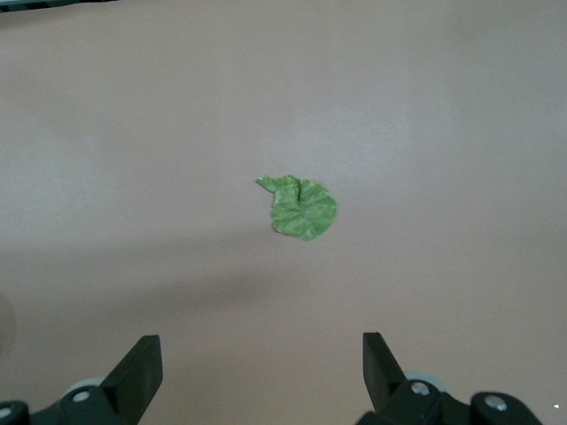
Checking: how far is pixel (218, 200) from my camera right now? 58.7 cm
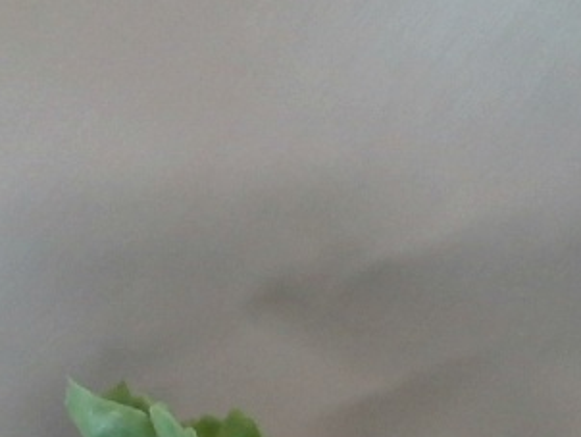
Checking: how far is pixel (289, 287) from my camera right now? 22.1 cm
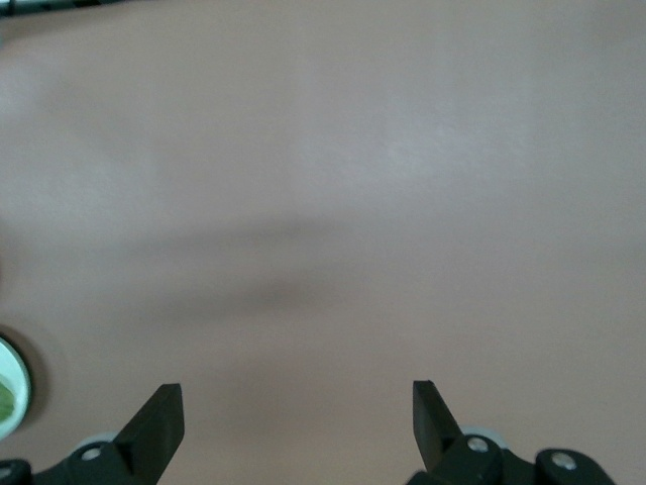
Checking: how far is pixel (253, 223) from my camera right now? 56.8 cm
